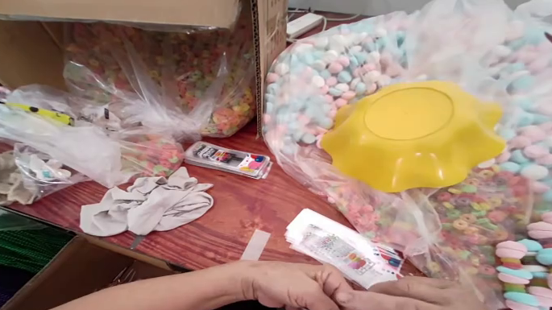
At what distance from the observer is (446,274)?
12.00 inches

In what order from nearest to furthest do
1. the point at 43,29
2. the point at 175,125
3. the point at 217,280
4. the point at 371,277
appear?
1. the point at 217,280
2. the point at 371,277
3. the point at 175,125
4. the point at 43,29

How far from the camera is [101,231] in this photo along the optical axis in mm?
342

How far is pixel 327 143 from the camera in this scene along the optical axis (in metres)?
0.48

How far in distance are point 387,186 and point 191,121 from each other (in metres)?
0.36

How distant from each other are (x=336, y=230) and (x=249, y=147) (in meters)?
0.26

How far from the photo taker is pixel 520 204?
36.2 centimetres

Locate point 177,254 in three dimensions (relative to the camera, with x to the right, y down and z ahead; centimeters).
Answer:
(-14.2, 18.8, 32.4)

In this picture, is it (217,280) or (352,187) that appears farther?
(352,187)

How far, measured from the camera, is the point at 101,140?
0.32 meters

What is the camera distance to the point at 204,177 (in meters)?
0.45

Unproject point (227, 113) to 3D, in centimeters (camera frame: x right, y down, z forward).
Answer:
(-9.1, -9.5, 49.3)

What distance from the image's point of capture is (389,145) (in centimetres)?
38.9

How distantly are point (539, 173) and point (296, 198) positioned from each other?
1.131 ft

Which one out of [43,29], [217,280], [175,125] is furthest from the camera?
[43,29]

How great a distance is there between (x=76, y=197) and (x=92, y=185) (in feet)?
0.12

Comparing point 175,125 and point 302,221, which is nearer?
point 302,221

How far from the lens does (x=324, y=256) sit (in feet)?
1.08

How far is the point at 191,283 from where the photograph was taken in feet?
0.71

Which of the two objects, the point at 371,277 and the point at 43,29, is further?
the point at 43,29

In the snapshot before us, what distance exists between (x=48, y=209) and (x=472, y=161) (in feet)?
2.19

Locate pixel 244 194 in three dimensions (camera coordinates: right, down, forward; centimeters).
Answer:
(-5.2, 8.8, 41.6)

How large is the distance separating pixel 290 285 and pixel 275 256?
0.468 feet
